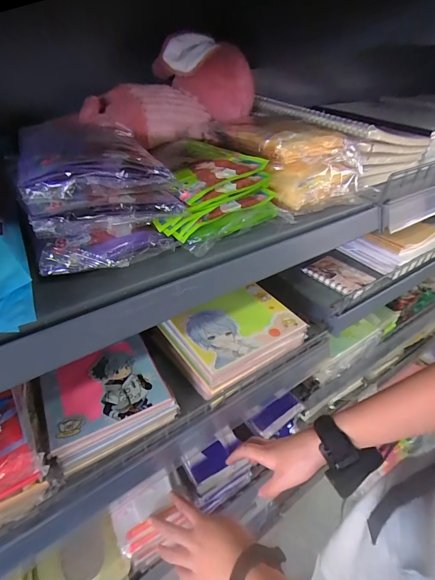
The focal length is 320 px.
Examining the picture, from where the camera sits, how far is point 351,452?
1.258 feet

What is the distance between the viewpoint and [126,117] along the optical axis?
0.376m

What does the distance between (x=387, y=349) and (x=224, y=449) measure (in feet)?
1.774

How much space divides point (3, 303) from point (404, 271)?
65.0cm

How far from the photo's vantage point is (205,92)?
0.436 metres

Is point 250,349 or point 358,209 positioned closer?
point 358,209

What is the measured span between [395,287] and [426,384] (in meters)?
0.317

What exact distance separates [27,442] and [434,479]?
491 mm

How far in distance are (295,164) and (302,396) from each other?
519 millimetres

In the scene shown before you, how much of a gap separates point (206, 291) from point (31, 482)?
0.881 feet

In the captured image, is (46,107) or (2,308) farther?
(46,107)

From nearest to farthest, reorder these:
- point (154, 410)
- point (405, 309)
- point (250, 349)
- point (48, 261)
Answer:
point (48, 261) → point (154, 410) → point (250, 349) → point (405, 309)

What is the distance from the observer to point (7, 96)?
42.9cm

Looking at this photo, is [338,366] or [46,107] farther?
[338,366]

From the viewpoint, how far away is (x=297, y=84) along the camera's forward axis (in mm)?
628

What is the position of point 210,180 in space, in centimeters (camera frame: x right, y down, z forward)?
(-0.6, -10.5, 30.9)

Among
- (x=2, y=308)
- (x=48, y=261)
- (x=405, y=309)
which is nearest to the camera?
(x=2, y=308)

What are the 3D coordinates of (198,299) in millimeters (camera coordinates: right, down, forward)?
(-16, 8, 280)

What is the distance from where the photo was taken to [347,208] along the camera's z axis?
0.392m

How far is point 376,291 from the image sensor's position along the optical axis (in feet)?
1.916

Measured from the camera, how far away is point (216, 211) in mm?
306

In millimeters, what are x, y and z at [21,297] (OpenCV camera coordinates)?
(-129, 5, 213)

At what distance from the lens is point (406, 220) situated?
43.9cm
